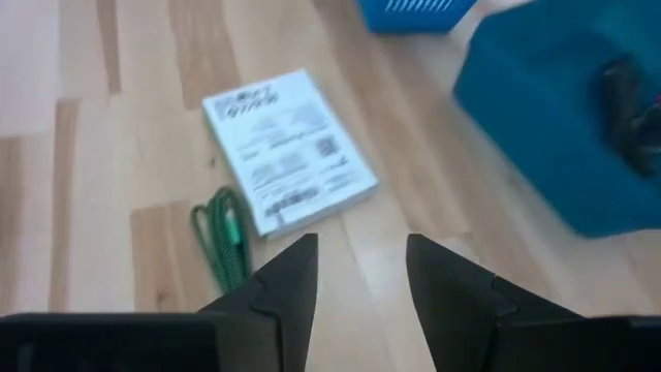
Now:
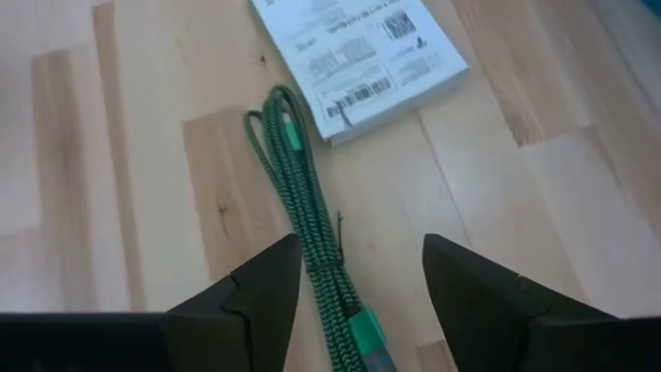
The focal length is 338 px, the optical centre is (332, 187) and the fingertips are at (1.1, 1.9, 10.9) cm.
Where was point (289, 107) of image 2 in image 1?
[233, 205]
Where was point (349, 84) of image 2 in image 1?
[284, 190]
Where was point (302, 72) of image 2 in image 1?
[246, 177]
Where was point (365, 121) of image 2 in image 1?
[296, 221]
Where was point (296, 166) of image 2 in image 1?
[235, 258]
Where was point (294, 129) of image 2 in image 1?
[236, 224]
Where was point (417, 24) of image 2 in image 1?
[340, 147]
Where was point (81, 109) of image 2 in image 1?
[24, 194]
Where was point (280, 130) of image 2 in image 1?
[224, 223]
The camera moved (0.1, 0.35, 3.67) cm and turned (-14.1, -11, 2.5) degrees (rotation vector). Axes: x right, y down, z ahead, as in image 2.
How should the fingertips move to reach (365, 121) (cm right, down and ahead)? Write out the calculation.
In image 1: (296, 221)
Lens distortion: small, but there's too little parallax to triangulate reliably
Depth by eye ≈ 17.3 cm
Right of the camera = (x - centre x) × depth / focal length = (365 - 332) × 17.3 / 338 = 1.7 cm
Down from the camera = (y - centre y) × depth / focal length = (121 - 187) × 17.3 / 338 = -3.4 cm
From the fingertips = (right, down, depth) - fingertips = (1.7, -3.4, 17.3) - (1.1, 1.9, 10.9) = (0.6, -5.3, 6.4) cm
Is that point where the fingertips would close? no
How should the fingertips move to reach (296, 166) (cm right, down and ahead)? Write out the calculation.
In image 1: (235, 258)
Lens distortion: small
Without the rotation = (235, 258) rotated by (14.1, 11, -2.5) degrees = (305, 175)
Disparity in x = 305 - 296 = 9 px, too small to triangulate
Depth by eye ≈ 17.4 cm
Right of the camera = (x - centre x) × depth / focal length = (296 - 332) × 17.4 / 338 = -1.9 cm
Down from the camera = (y - centre y) × depth / focal length = (166 - 187) × 17.4 / 338 = -1.1 cm
From the fingertips = (right, down, depth) - fingertips = (-1.9, -1.1, 17.4) - (1.1, 1.9, 10.9) = (-3.0, -3.0, 6.5) cm
Is that point where the fingertips would close? no
